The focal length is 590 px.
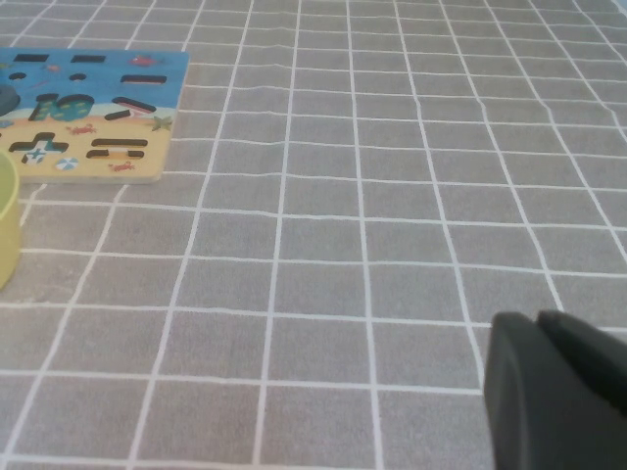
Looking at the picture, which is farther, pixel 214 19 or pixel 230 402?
pixel 214 19

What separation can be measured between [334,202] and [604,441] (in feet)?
0.96

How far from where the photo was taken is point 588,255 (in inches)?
12.92

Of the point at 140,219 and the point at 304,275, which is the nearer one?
the point at 304,275

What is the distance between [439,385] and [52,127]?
30.4 cm

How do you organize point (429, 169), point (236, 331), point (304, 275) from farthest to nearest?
point (429, 169) → point (304, 275) → point (236, 331)

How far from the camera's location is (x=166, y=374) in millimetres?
261

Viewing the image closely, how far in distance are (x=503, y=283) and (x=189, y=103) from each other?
0.26m

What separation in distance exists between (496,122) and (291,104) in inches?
5.91

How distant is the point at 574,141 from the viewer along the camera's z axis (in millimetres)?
417

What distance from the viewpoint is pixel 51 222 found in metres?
0.34

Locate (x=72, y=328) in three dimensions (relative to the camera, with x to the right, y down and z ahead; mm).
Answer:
(-109, 41, 279)

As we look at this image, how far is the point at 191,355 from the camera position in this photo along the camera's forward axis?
0.27m

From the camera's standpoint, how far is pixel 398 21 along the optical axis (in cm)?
56.8

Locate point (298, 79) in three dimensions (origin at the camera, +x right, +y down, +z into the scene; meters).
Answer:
(-0.006, -0.130, 0.473)

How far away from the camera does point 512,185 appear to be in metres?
0.38

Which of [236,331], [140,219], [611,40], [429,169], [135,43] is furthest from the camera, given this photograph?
[611,40]

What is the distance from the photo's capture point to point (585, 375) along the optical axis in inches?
3.46

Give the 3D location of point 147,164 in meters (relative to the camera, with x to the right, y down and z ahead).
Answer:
(-0.100, -0.049, 0.375)

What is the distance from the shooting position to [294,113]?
1.424 feet

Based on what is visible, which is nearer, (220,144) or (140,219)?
(140,219)

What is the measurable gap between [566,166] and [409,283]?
16.1cm

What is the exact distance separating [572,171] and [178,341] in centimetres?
27.4
